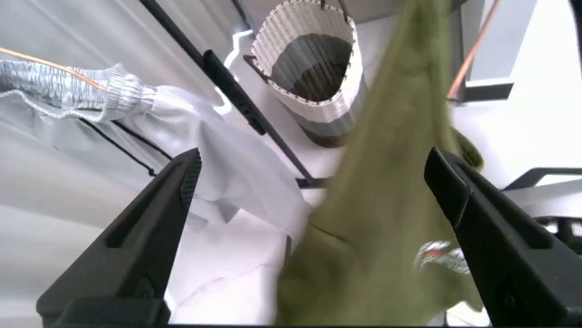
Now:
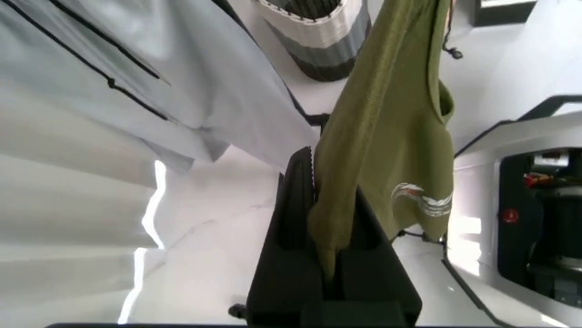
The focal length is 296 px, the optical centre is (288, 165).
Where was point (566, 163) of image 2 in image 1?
[555, 230]
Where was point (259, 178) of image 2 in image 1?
[267, 237]
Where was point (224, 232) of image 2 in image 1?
[232, 291]
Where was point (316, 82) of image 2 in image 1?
[321, 148]
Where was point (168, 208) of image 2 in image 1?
[180, 264]
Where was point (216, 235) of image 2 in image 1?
[225, 293]
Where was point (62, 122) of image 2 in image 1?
[93, 184]
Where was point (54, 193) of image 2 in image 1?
[78, 249]
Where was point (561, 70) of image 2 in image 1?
[545, 141]
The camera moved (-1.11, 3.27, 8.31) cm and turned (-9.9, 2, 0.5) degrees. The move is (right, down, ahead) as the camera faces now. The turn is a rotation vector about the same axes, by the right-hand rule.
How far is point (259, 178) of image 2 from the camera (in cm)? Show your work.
Match in image 1: (267, 237)
Lens distortion: small
Without the rotation = (267, 237) rotated by (9.9, -2, -0.5) degrees = (258, 185)
Parallax in y = 185 − 178 = 7 px, too small to triangulate
Depth ≈ 115.7 cm
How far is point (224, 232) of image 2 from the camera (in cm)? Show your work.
Match in image 1: (232, 291)
Lens distortion: small
Without the rotation = (232, 291) rotated by (9.9, -2, -0.5) degrees = (225, 235)
Parallax in y = 235 − 232 = 3 px, too small to triangulate
Depth ≈ 115.1 cm
